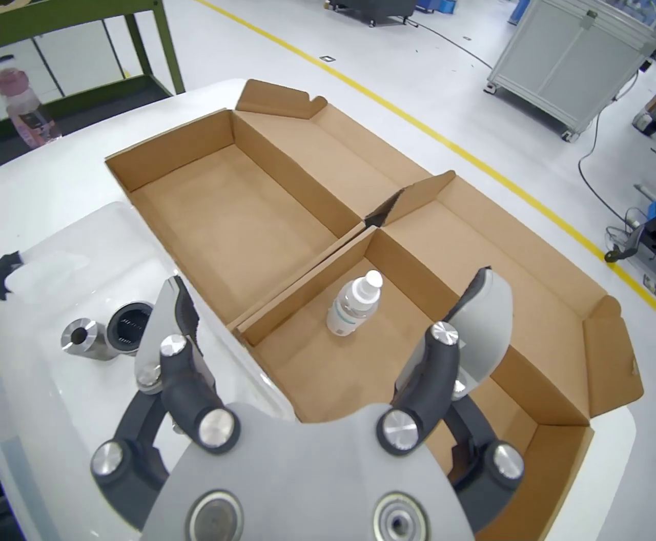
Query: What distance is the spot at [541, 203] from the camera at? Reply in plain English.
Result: The spot at [541, 203] sits 147 cm from the camera.
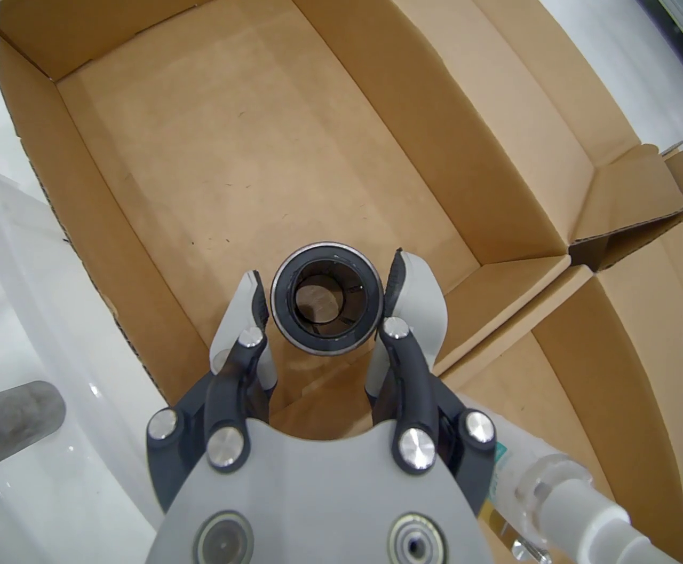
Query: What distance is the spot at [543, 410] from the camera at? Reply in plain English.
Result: The spot at [543, 410] sits 19 cm from the camera.
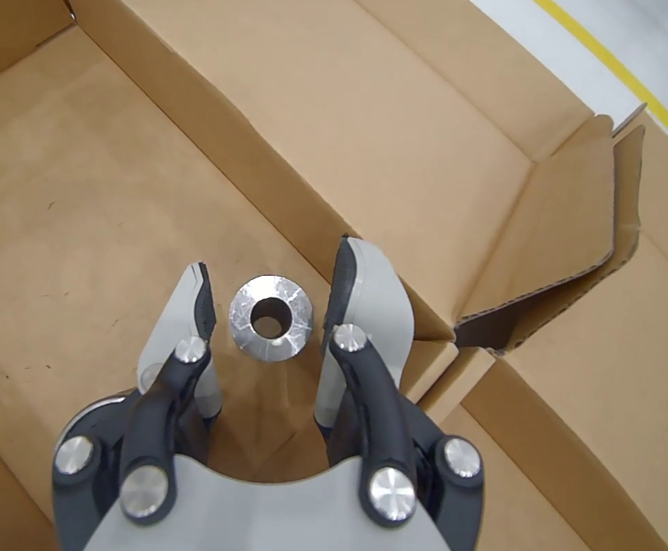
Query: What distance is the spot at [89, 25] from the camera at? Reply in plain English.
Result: The spot at [89, 25] sits 18 cm from the camera.
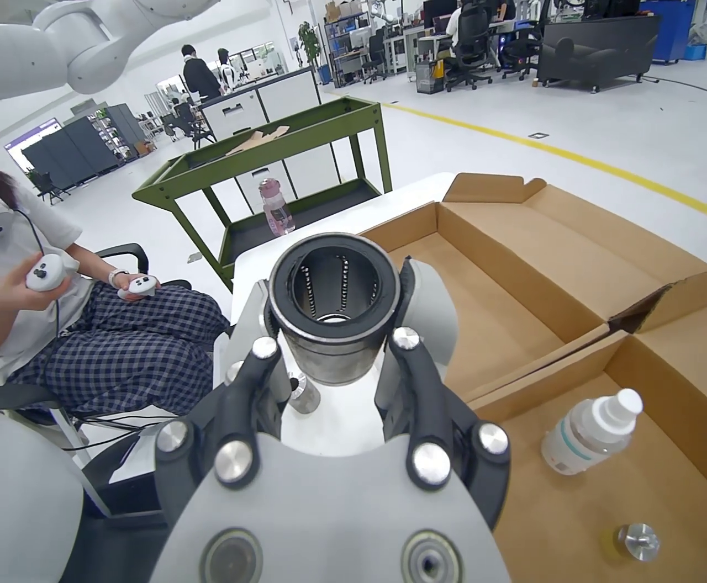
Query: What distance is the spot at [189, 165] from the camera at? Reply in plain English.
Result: The spot at [189, 165] sits 91 cm from the camera.
